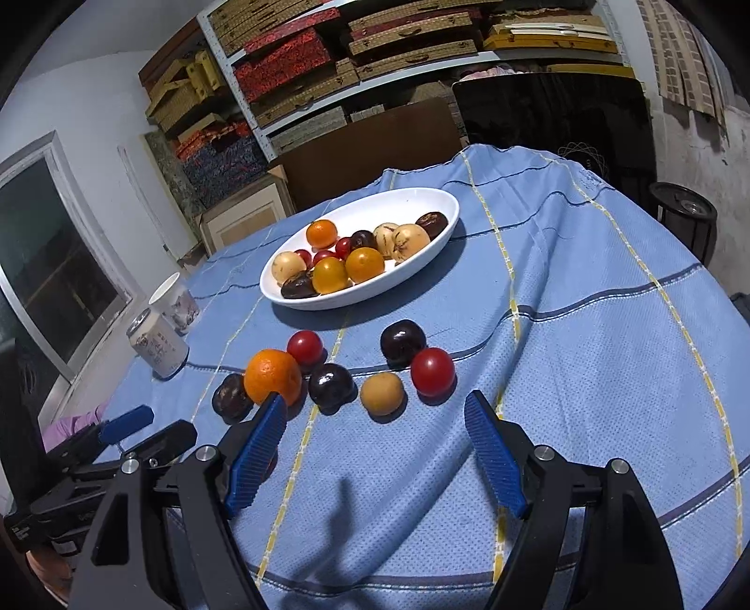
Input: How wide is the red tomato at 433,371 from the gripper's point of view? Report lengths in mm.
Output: 28 mm
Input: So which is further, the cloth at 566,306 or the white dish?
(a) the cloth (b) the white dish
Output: b
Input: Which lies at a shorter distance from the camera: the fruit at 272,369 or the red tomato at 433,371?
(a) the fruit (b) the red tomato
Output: b
